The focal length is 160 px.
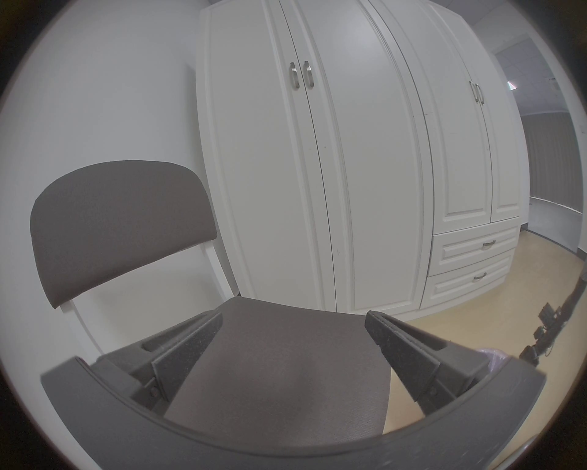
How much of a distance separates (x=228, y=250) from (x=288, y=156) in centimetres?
40.0

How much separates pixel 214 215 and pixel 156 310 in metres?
0.42

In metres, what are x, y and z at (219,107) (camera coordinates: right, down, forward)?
(-0.259, -0.452, 0.429)

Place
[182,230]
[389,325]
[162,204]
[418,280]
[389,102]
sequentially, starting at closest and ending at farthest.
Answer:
[389,325] < [162,204] < [182,230] < [389,102] < [418,280]

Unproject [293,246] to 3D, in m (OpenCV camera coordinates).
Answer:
(-0.001, 0.034, 0.550)

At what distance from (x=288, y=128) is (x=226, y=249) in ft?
1.57

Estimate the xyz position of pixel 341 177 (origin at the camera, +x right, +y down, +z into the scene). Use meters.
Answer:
(0.150, -0.182, 0.466)

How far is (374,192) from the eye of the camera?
0.47 metres

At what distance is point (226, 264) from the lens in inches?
26.41

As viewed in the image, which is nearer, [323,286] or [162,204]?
[162,204]

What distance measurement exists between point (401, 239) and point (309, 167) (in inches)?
15.99

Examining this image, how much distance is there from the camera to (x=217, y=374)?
0.17 metres

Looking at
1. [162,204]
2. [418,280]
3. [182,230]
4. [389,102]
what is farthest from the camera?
[418,280]

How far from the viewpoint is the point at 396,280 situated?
0.55 m

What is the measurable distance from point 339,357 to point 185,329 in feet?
0.68

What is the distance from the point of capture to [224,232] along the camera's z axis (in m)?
0.56

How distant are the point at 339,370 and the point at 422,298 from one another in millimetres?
670

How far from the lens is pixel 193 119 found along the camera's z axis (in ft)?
2.18

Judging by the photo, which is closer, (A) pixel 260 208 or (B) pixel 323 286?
(A) pixel 260 208

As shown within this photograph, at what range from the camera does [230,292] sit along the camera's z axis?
393mm

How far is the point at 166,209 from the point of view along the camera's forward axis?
0.26 metres

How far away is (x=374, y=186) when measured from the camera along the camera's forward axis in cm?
46.1

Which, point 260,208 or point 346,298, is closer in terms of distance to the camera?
point 260,208
